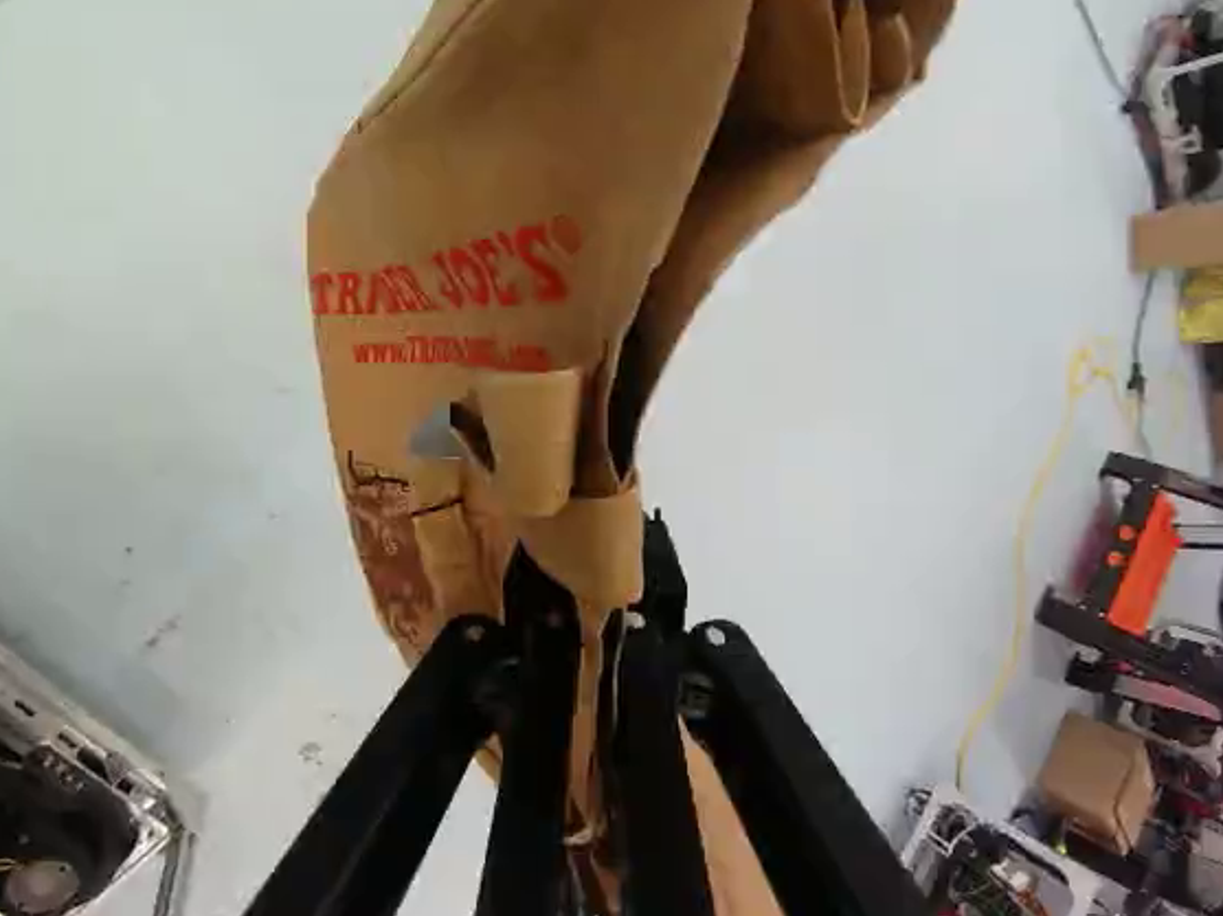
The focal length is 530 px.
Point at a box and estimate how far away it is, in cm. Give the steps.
Pixel: (1096, 776)
Endpoints: (1078, 827), (1121, 733)
Span in pixels = √((1121 - 1078)² + (827 - 733)²) = 103 px
Physical span ≈ 38.2 cm
Depth = focal length × physical span / span in pixels = 530 × 38.2 / 103 = 196.6 cm
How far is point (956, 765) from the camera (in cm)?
158.7
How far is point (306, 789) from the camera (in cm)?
70.8
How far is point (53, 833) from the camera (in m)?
0.461
